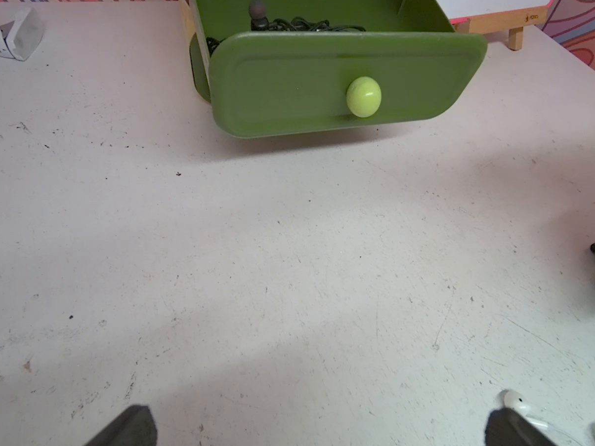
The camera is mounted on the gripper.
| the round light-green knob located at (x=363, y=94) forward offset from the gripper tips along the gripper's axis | 6.8 inches |
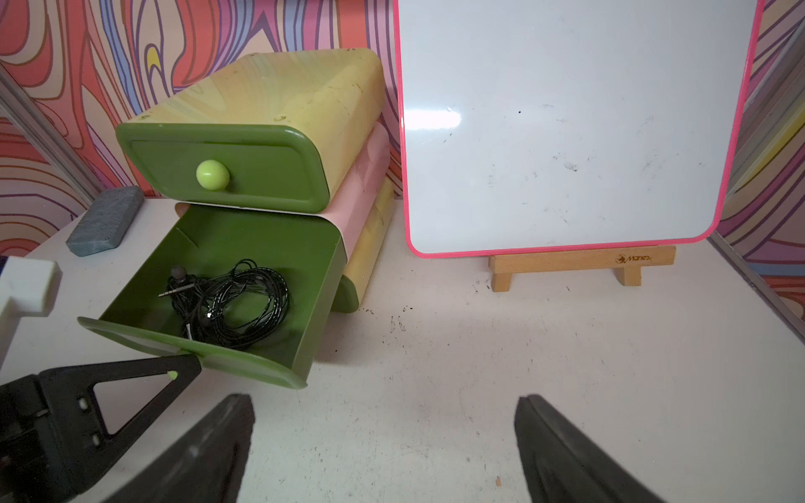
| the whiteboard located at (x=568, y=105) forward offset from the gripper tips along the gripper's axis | 10.6 inches |
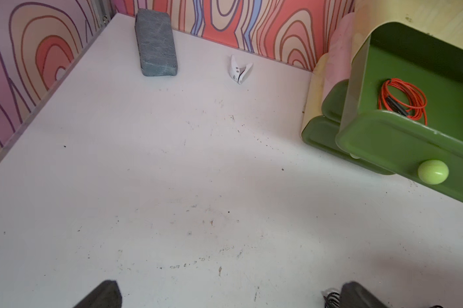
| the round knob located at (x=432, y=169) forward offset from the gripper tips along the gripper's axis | 5.3 inches |
